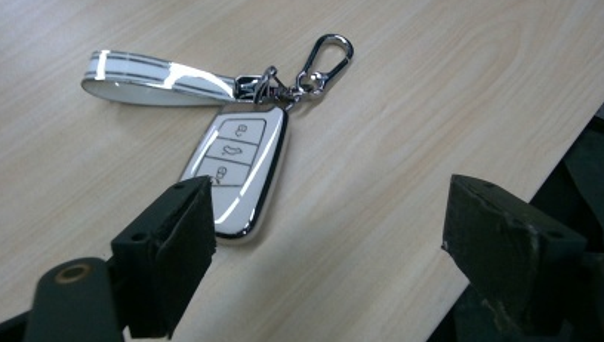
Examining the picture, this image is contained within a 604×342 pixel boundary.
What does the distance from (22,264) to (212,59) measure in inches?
5.04

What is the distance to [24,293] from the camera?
0.13 metres

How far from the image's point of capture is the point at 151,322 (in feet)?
0.21

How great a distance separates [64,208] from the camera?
5.69 inches

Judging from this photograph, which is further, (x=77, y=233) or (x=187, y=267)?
(x=77, y=233)

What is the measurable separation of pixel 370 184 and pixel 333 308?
5.6cm

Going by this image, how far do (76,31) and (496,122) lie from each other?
0.776 feet

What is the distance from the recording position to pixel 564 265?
0.06 metres

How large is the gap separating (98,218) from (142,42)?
0.333 feet

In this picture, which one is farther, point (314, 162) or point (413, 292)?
point (314, 162)

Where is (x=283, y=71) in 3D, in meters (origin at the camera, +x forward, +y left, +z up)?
(0.173, 0.010, 0.053)

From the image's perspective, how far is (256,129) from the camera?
5.57 inches

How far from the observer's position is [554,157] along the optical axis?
153 millimetres

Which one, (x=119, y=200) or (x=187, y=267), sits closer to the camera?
(x=187, y=267)

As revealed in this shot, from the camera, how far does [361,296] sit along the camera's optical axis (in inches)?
5.10

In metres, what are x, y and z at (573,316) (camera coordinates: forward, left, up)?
(0.060, -0.051, -0.027)

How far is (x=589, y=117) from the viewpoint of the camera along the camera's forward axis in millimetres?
162

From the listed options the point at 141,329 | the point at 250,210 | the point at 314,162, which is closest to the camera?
the point at 141,329

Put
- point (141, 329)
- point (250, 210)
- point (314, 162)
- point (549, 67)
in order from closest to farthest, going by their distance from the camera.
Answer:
point (141, 329) → point (250, 210) → point (314, 162) → point (549, 67)

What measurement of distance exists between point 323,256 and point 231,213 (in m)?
0.04

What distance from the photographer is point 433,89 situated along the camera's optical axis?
169 mm

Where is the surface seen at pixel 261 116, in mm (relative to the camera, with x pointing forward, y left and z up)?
(145, 18, 25)

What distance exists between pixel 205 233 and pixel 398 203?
91mm
